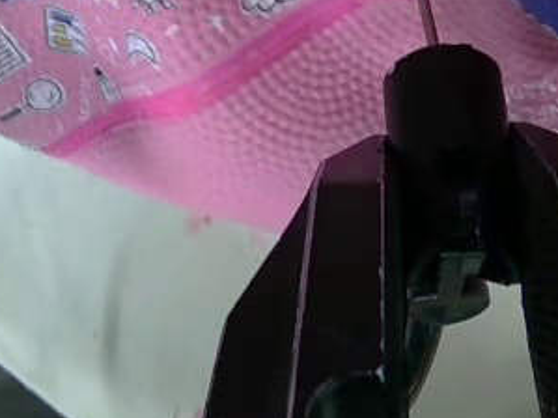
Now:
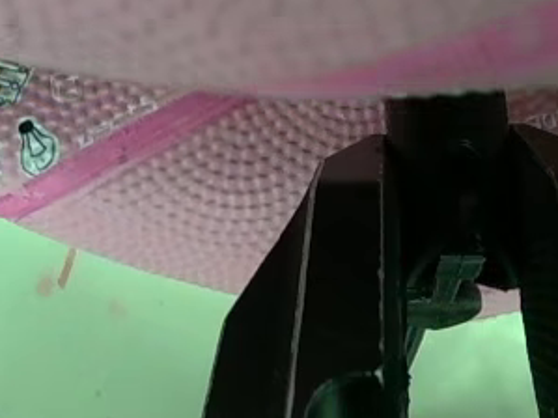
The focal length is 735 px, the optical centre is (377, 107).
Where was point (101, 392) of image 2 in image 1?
hidden
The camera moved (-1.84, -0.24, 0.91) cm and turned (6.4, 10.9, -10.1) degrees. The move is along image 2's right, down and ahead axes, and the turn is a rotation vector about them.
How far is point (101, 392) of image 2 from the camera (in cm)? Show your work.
Same point in image 1: hidden, so can't triangulate
Depth by eye ≈ 23.2 cm
